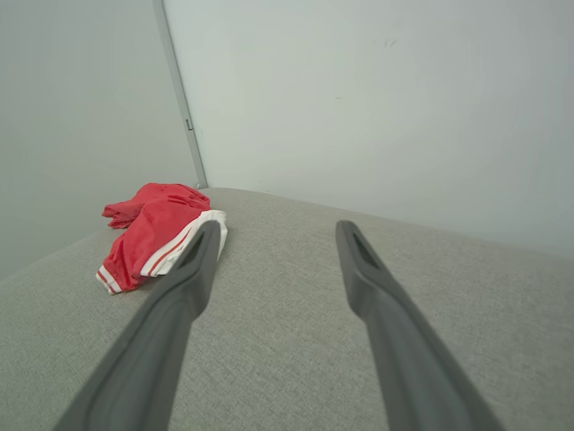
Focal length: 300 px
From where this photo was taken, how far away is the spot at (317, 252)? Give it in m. 0.368
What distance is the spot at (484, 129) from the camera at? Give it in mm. 480
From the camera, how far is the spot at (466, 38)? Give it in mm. 448
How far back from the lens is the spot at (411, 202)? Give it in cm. 60.5
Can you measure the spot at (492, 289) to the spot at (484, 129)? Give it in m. 0.313
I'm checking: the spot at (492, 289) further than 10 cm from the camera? yep
